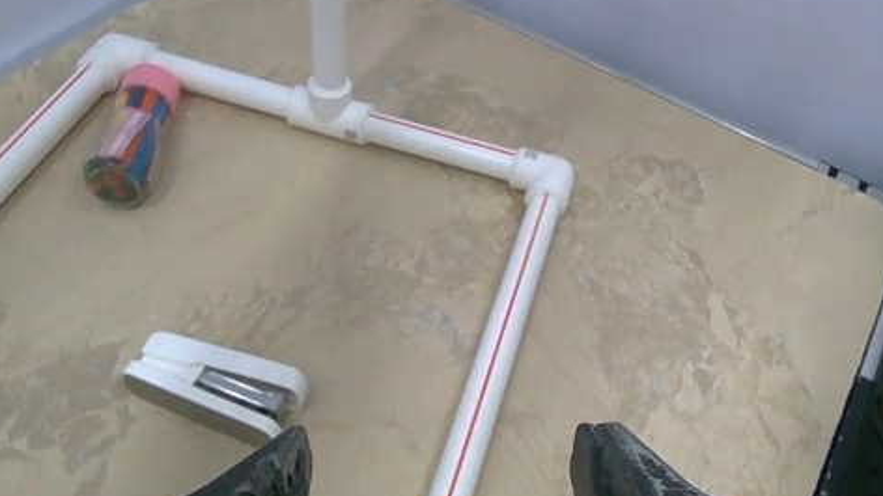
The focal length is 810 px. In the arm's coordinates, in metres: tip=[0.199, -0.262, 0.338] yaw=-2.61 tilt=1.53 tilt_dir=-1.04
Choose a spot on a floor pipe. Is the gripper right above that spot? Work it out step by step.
Floor pipe: pixel (473, 411)
Spot straight below the gripper: below the picture
Offset right in the picture ≈ 0.026 m
Offset up in the picture ≈ 0.198 m
Picture right, in the arm's axes = (cos(yaw), sin(yaw)) = (cos(-2.61), sin(-2.61)) = (-0.862, -0.507)
Picture up, in the arm's axes = (-sin(yaw), cos(yaw)) = (0.507, -0.862)
Move = offset right × picture right + offset up × picture up = 0.026 × (-0.862, -0.507) + 0.198 × (0.507, -0.862) = (0.078, -0.184) m
Target = tip + move = (0.199, -0.262) + (0.078, -0.184) = (0.277, -0.446) m
Distance to move = √(0.078² + (-0.184)²) = 0.200 m
Lined up (within 0.02 m)? 0.200 ≥ 0.02, so no
